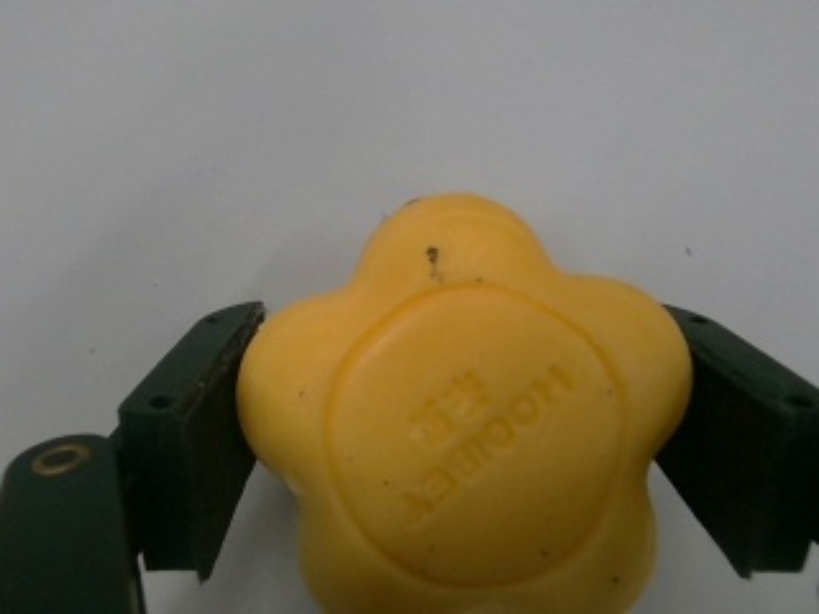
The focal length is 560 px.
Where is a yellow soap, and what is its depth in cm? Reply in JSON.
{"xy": [467, 390], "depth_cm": 6.5}
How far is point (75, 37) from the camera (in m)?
0.14
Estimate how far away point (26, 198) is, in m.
0.13
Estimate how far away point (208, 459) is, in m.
0.07
